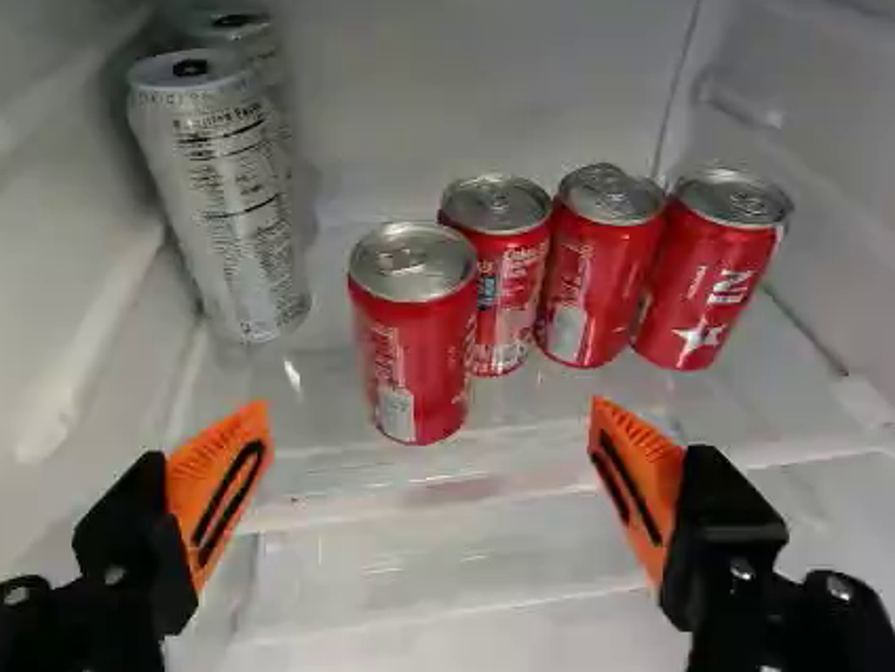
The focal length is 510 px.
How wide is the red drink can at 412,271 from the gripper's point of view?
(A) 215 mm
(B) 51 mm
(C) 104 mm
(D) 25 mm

B

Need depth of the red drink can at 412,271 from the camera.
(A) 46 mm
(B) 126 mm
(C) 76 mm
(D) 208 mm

D

